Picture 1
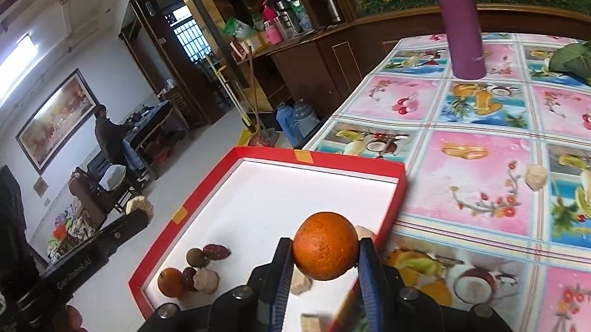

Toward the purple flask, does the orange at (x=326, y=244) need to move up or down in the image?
Up.
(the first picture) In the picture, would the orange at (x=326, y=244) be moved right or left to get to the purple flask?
Right.
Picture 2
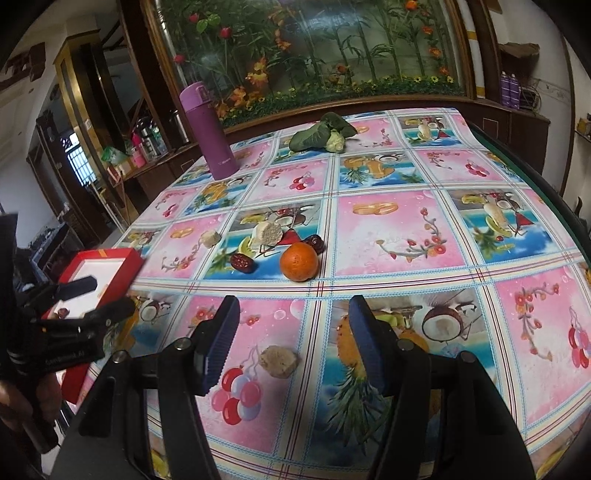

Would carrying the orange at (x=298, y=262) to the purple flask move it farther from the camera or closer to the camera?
Farther.
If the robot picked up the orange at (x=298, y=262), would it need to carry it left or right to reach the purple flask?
Left.
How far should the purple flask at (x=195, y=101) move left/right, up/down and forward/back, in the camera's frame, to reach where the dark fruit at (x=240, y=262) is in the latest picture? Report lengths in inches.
Right 5 in, then down 12 in, then back 5 in.
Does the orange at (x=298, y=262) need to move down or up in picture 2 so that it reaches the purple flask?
Up.
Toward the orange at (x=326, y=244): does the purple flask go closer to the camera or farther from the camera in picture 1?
Closer.
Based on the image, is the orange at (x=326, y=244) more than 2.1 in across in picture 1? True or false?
False.
